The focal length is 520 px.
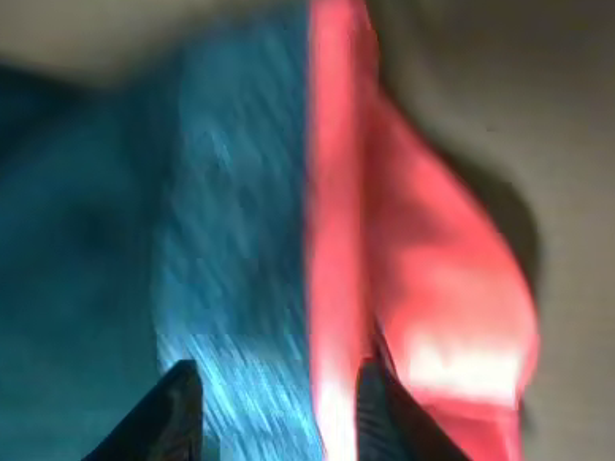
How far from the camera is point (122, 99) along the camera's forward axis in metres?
0.171

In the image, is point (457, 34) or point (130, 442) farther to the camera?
point (457, 34)

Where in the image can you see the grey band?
(238, 214)

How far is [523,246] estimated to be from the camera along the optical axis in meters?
0.169

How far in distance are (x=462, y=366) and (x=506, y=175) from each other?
60mm

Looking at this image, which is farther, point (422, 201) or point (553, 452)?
point (553, 452)

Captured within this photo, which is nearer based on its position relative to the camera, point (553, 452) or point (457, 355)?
point (457, 355)

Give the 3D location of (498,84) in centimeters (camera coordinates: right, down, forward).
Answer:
(5.7, -4.4, 15.5)

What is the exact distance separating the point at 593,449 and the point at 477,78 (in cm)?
13.4

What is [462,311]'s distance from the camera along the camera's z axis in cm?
15.4

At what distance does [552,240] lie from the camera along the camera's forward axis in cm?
16.7

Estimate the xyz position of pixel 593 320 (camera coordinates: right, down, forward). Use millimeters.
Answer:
(93, 29, 172)

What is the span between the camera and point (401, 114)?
16.1 centimetres

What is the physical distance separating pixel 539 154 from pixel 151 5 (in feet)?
0.432

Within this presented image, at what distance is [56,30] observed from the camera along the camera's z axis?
16.9cm

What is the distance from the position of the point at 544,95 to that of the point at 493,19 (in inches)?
1.06

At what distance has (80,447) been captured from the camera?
18.4cm

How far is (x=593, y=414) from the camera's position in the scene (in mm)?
182
